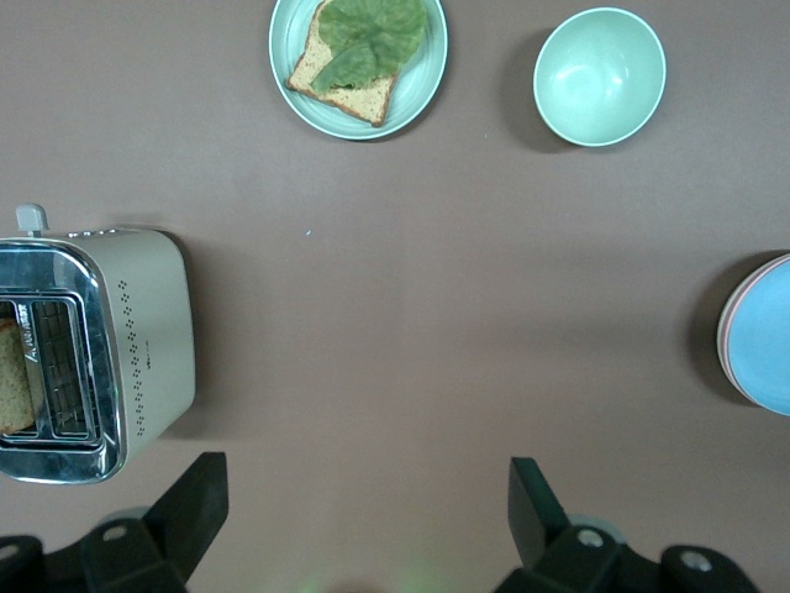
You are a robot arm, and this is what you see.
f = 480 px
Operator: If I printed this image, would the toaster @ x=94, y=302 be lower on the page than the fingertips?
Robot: no
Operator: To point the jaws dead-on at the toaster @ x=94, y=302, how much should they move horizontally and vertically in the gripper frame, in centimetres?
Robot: 27.4 to the left, 3.7 up
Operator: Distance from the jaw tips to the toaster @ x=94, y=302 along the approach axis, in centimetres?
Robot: 28.2
